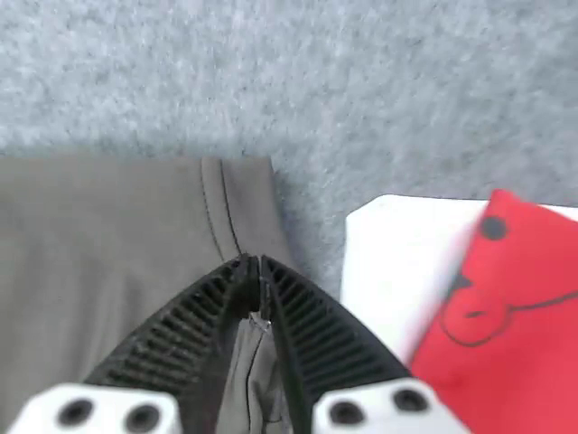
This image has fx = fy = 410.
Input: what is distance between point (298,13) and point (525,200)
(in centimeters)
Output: 11.9 centimeters
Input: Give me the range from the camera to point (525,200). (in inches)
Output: 6.8 inches
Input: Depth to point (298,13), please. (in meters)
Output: 0.154 meters
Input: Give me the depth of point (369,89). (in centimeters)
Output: 16.1 centimeters
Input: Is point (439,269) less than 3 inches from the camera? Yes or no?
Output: No
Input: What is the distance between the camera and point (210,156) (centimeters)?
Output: 16.5 centimeters
